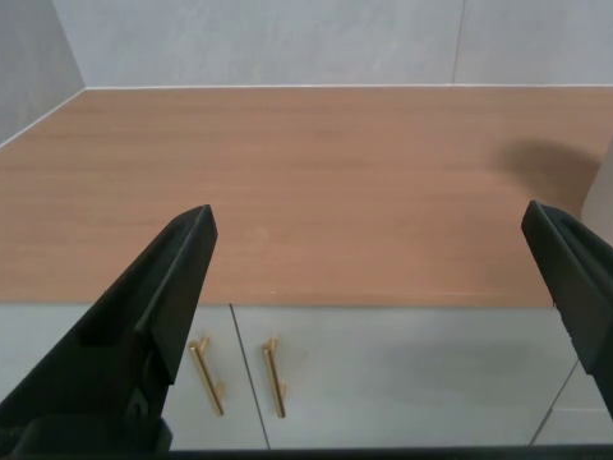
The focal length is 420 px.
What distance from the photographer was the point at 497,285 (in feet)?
1.296

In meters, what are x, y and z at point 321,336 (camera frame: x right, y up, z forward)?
(0.017, -0.117, 0.453)

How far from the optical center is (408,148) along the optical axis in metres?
0.634

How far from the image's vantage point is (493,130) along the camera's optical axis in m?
0.675

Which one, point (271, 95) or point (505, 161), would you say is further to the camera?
point (271, 95)

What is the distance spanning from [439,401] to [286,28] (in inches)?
28.06

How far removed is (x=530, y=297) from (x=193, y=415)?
48.7 centimetres

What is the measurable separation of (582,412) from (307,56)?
0.778 metres

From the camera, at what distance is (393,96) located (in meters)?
0.818

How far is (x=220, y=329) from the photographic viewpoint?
45.6 centimetres

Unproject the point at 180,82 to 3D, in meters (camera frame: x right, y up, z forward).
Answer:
(-0.263, 0.311, 0.906)

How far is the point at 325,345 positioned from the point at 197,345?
0.460 feet

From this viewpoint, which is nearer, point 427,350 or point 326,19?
point 427,350

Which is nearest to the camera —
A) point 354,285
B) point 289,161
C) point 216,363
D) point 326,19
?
point 354,285

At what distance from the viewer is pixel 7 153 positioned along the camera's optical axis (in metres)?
0.694

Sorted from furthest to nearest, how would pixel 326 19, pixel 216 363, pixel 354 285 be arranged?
pixel 326 19
pixel 216 363
pixel 354 285

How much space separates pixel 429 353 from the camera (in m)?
0.465

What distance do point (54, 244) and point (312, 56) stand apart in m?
0.588

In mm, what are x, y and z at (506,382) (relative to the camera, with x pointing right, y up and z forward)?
(251, -192, 499)

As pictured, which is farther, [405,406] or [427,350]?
[405,406]

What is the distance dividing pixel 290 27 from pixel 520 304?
67.6cm

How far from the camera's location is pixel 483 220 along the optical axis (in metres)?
0.481

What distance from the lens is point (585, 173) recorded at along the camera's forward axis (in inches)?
21.65
